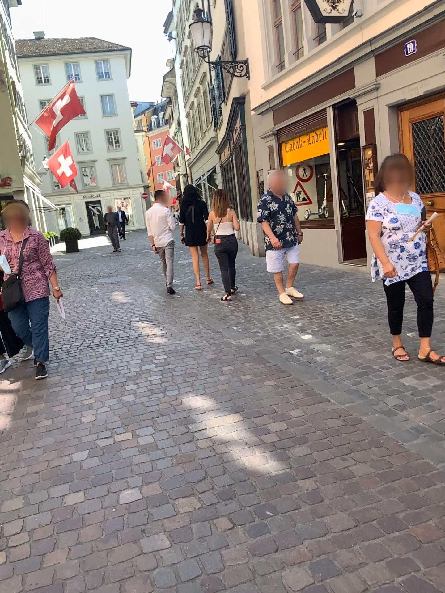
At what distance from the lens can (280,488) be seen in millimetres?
2316

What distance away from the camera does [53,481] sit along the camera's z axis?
2561 millimetres

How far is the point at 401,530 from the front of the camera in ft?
6.44

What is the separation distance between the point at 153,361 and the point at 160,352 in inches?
11.1

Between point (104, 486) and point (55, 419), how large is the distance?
1.05 metres

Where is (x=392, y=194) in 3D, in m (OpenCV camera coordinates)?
(1.25, -0.74, 3.68)

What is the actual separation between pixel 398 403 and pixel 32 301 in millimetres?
3099

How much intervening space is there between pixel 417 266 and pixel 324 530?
2.28 metres

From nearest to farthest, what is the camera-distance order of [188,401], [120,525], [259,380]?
[120,525]
[188,401]
[259,380]

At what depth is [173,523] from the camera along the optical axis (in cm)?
213

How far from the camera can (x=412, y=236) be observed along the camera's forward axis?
364cm

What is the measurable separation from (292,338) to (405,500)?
107 inches

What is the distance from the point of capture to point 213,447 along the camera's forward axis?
277 centimetres

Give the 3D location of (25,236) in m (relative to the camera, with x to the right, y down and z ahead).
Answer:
(-1.71, -0.51, 4.29)

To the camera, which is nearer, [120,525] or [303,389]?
[120,525]

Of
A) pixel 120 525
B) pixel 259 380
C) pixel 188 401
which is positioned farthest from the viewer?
pixel 259 380

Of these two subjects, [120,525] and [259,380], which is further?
[259,380]

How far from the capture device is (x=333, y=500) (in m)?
2.19

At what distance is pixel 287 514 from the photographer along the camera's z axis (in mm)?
2121

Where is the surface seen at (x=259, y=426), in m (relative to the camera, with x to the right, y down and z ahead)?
(0.22, 0.79, 2.99)

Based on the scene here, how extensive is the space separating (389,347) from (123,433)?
2.39 meters

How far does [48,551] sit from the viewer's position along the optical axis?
2043 mm
